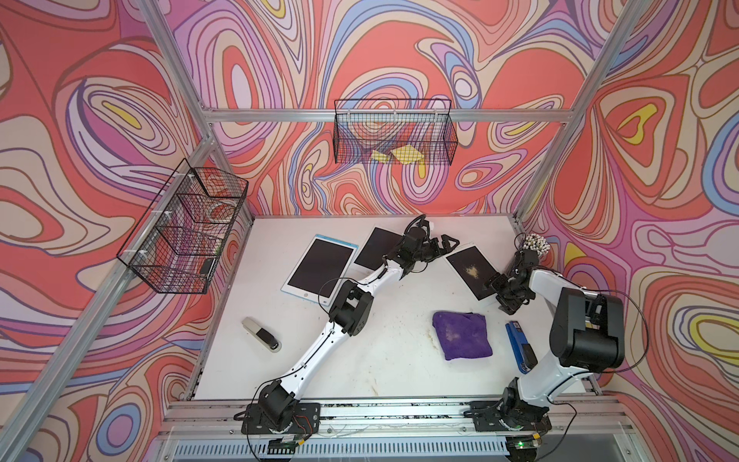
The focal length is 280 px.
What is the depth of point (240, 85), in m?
0.86
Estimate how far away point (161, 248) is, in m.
0.71
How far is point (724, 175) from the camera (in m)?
0.54
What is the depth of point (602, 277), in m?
0.81
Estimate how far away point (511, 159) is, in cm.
106.1
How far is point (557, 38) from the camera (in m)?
0.78
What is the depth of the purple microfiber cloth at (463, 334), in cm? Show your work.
Actual size: about 15.1 cm
Edges: (438, 336), (488, 331)
Apparent size = sqrt((488 - 438)^2 + (336 - 331)^2) = 50 px
Depth = focal length * actual size / apparent size = 280 * 15.1 / 50 = 84.6 cm
